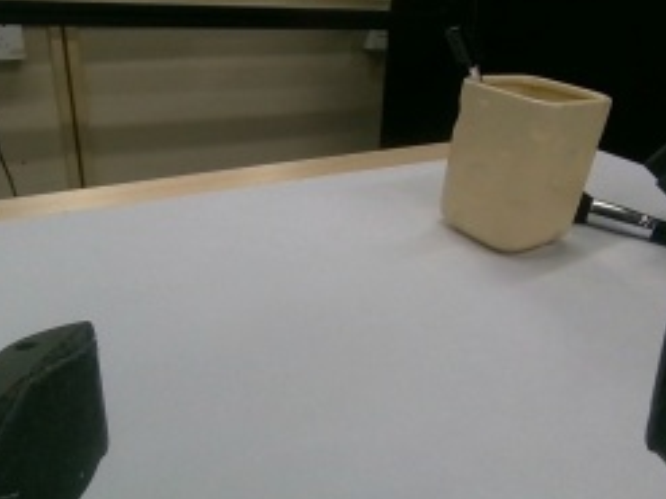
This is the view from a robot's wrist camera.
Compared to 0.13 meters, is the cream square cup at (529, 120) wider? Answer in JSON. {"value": false}
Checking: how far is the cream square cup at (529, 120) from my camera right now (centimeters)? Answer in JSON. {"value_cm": 36.9}
